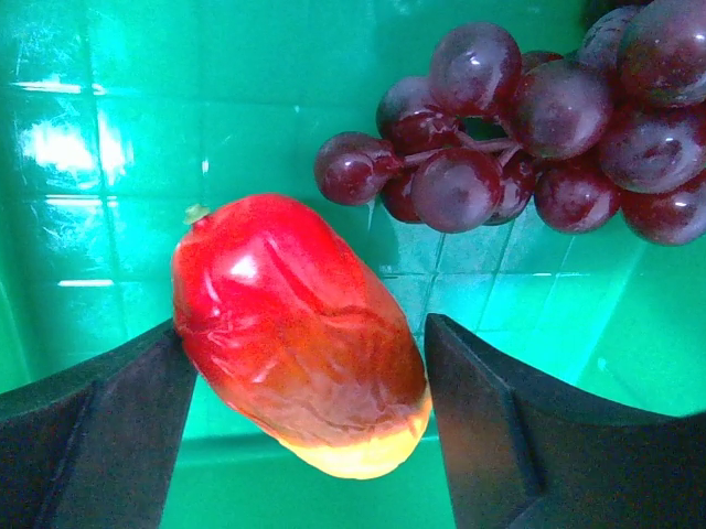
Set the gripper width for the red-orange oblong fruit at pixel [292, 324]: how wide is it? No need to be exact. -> Best guess: 2 in.
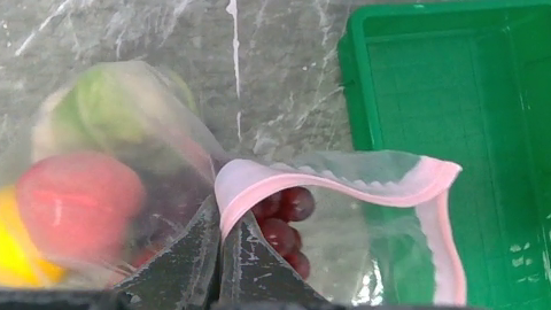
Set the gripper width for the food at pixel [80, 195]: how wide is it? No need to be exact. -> Best guess: 3 in.
